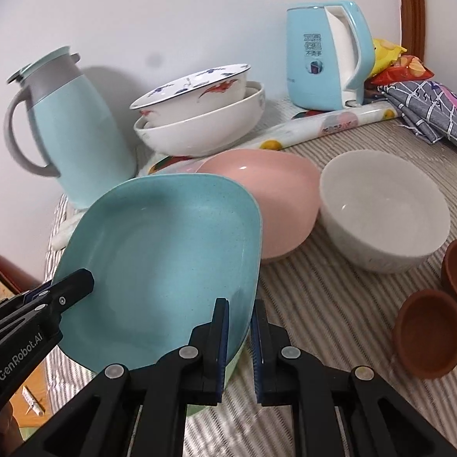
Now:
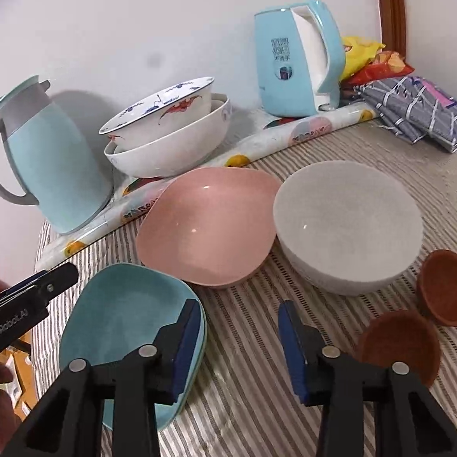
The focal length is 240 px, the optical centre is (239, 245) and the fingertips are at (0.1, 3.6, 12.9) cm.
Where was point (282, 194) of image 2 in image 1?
[326, 175]
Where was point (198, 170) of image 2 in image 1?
[233, 150]
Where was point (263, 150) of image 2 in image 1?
[295, 138]
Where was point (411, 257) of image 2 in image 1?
[441, 240]
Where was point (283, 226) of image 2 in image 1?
[330, 204]
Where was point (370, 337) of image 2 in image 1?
[407, 314]
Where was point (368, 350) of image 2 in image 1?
[404, 327]
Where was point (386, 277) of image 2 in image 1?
[421, 255]
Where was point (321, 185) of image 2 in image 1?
[360, 171]
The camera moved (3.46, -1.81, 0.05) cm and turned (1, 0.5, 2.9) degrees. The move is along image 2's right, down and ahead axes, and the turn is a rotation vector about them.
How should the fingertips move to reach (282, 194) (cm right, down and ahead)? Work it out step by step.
In image 1: (326, 175)
Lens distortion: too large to triangulate
Estimated depth ~ 18.8 cm
Right of the camera ~ 3.5 cm
Down from the camera ~ -4.1 cm
From the fingertips = (right, down, depth) - fingertips = (3.5, -4.1, 18.8) - (0.1, 3.6, 12.9) = (3.4, -7.7, 5.9) cm
Would the fingertips close on that exact spot? no
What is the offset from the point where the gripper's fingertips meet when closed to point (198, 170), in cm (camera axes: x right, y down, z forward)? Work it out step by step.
In image 1: (233, 150)
Lens distortion: too large to triangulate
Estimated depth ~ 27.4 cm
Right of the camera ~ -4.9 cm
Down from the camera ~ -9.0 cm
From the fingertips = (right, down, depth) - fingertips = (-4.9, -9.0, 27.4) - (0.1, 3.6, 12.9) = (-5.0, -12.6, 14.5) cm
Would the fingertips close on that exact spot? no
